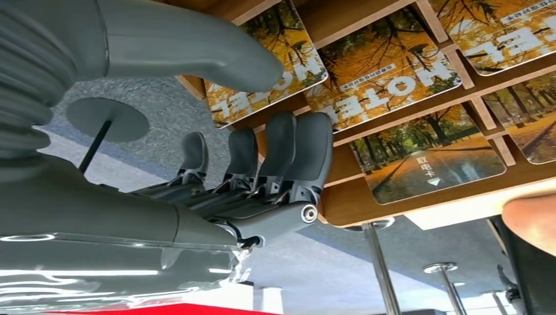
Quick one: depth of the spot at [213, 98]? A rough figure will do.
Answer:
0.14 m
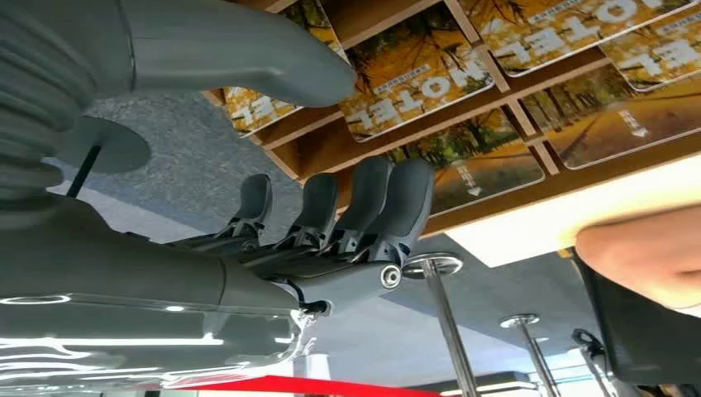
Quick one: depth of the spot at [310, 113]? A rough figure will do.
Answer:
0.16 m
